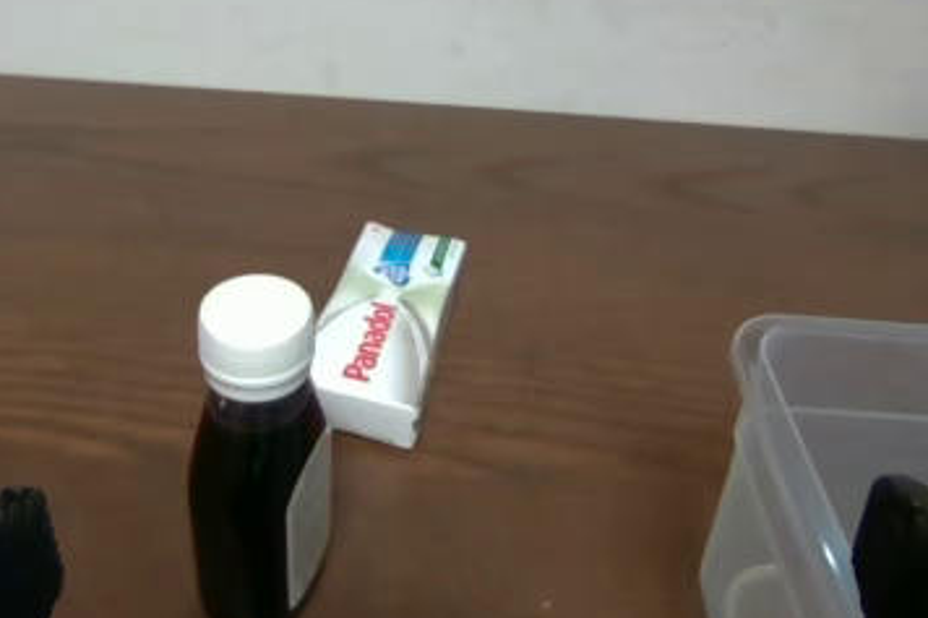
1. What width must the gripper clear to close on the white cap?
a) 0.017 m b) 0.029 m
b)
2. What's the spatial distance between the bottle at pixel (x=259, y=473) and the white cap at pixel (x=254, y=311)?
a) 0.250 m b) 0.044 m c) 0.078 m d) 0.140 m
b)
